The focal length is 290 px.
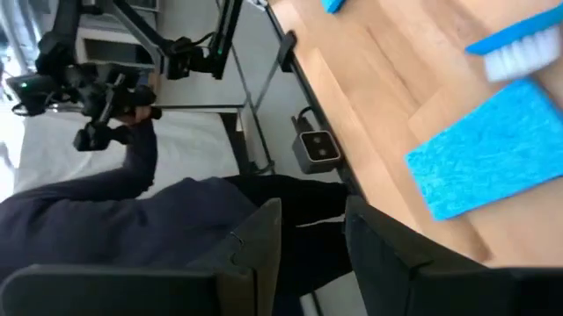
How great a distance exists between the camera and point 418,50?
0.249 meters

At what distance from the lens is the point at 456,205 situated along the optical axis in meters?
0.213

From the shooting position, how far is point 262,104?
7.935 ft

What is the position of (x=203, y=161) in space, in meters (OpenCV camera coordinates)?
(-0.645, 0.015, 2.310)

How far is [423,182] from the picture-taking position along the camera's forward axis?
23.5 cm

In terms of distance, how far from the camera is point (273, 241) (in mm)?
76

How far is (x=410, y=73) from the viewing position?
25.9 centimetres

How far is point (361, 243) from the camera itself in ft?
0.280

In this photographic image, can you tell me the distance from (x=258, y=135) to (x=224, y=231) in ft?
6.627

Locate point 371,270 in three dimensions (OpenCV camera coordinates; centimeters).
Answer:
(2.5, 3.1, 7.8)

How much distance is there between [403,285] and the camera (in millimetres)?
62

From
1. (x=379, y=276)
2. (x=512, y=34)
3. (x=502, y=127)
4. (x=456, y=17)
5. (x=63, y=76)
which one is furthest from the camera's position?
(x=63, y=76)

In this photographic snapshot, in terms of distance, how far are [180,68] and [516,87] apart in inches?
26.23

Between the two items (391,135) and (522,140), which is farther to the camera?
(391,135)

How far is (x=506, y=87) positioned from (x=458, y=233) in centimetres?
11.9

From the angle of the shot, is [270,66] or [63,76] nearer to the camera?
[63,76]

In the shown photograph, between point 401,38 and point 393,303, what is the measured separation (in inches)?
10.28

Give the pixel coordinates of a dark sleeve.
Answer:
(131, 183)
